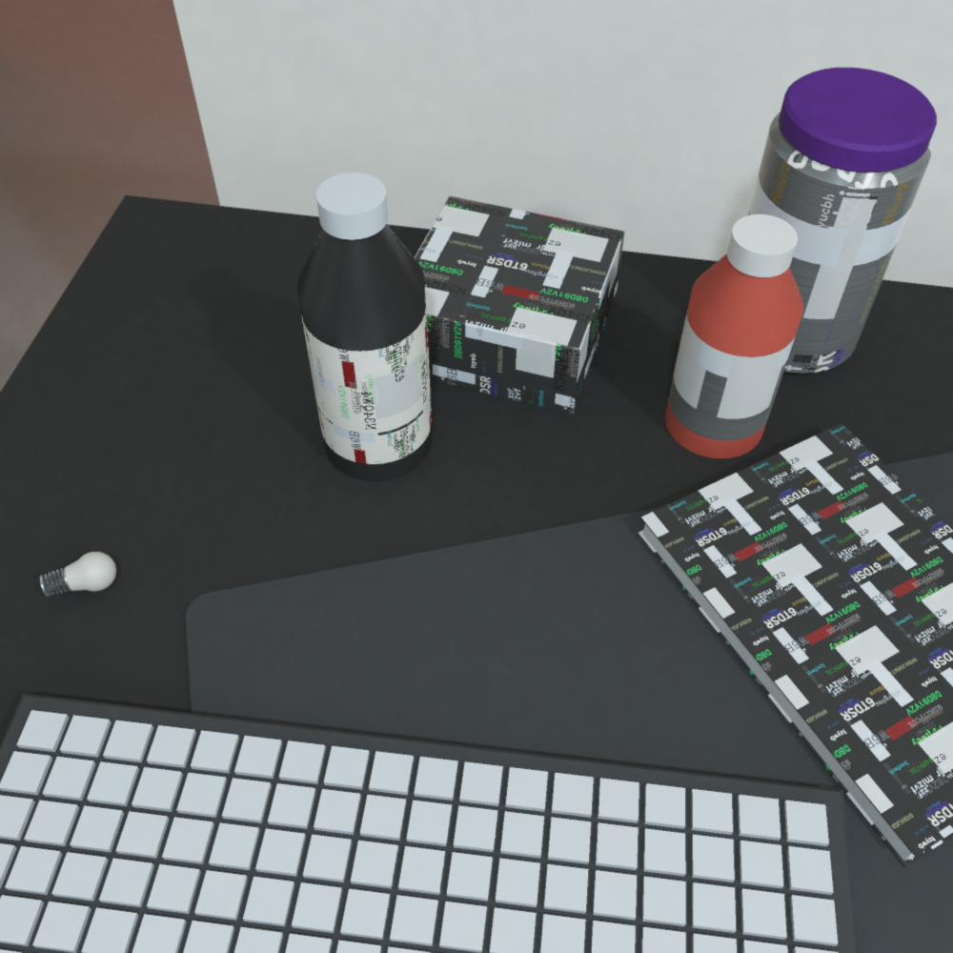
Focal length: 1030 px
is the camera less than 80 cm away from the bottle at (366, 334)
Yes.
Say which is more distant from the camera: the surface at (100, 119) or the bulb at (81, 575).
The surface at (100, 119).
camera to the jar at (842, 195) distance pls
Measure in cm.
~50.3 cm.
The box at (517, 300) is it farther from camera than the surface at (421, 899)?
Yes.
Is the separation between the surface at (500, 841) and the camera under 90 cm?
Yes.
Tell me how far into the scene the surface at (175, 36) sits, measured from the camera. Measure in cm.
~225.5 cm.
